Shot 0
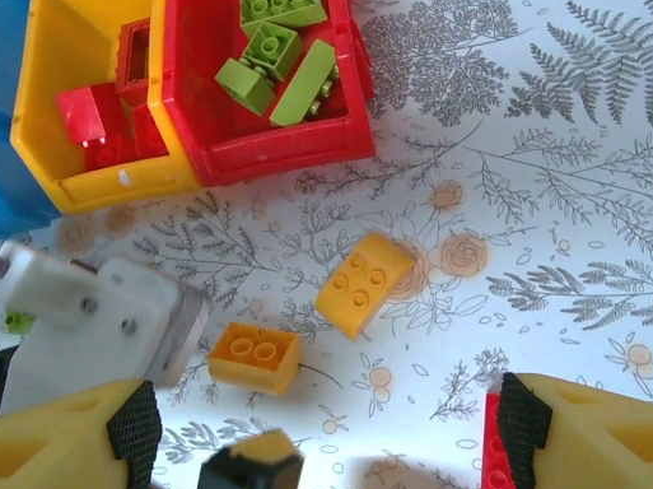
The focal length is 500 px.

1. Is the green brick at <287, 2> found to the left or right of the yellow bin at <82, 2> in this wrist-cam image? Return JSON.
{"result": "right"}
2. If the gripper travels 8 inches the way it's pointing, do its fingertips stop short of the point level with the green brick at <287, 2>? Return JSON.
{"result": true}
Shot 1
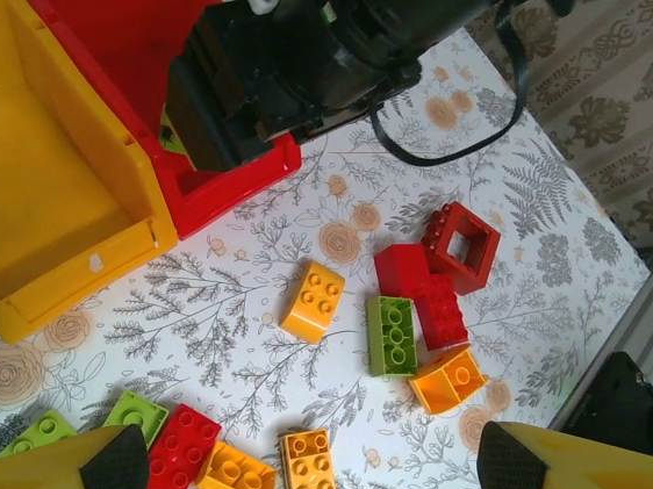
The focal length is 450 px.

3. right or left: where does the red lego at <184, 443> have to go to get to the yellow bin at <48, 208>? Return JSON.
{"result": "left"}
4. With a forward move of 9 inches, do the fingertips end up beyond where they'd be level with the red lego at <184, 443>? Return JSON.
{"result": true}
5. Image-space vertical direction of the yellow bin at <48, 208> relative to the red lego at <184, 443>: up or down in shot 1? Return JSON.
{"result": "up"}
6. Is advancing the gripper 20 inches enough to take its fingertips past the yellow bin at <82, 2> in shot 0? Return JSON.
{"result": true}
